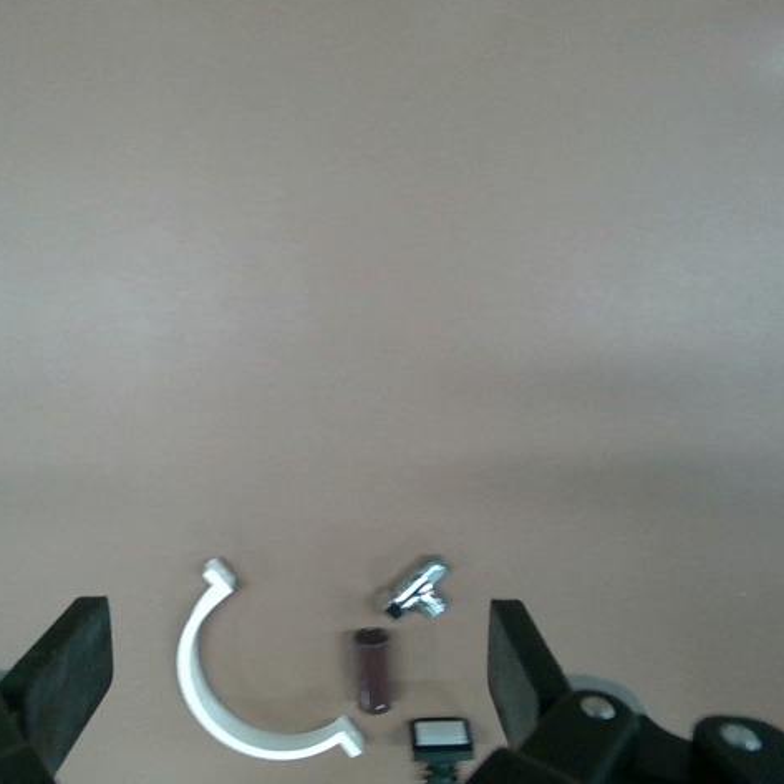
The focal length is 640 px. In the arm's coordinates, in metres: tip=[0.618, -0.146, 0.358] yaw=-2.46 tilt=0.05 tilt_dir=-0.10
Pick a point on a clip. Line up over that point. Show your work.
Clip: at (196, 692)
Spot straight below the gripper: (345, 447)
Gap right in the image ≈ -0.128 m
Gap up in the image ≈ -0.204 m
Image right, in the arm's axes = (cos(yaw), sin(yaw)) = (cos(-2.46), sin(-2.46)) = (-0.777, -0.630)
Image up, in the arm's axes = (-sin(yaw), cos(yaw)) = (0.630, -0.777)
Move = gap right × image right + gap up × image up = -0.128 × (-0.777, -0.630) + (-0.204) × (0.630, -0.777) = (-0.029, 0.239) m
Goal = tip + move = (0.618, -0.146) + (-0.029, 0.239) = (0.589, 0.093) m
Length of the move = √((-0.029)² + 0.239²) = 0.241 m
Already lined up (within 0.02 m)? 0.241 ≥ 0.02, so no
